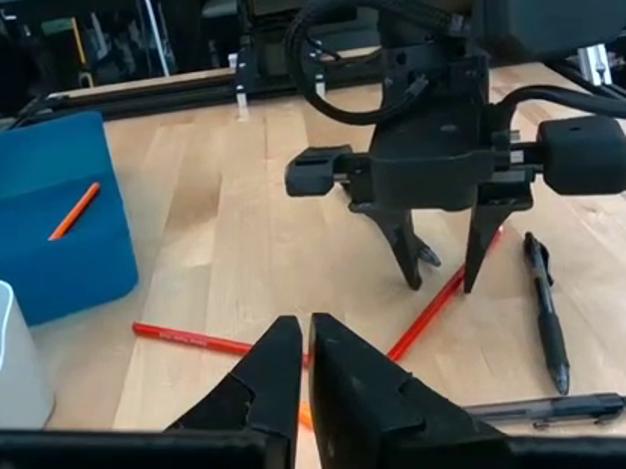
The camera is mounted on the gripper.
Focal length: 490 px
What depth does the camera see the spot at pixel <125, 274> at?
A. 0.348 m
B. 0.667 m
A
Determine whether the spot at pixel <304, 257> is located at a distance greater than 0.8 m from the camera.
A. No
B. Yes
A
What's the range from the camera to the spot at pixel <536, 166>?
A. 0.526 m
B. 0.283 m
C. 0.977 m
B
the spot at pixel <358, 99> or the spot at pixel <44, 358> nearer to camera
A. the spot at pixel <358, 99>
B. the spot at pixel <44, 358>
B
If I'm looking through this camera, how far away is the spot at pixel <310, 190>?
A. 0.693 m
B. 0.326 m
B
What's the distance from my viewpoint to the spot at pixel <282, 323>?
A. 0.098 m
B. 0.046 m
A
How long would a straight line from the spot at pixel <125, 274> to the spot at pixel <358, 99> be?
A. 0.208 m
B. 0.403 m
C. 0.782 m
B
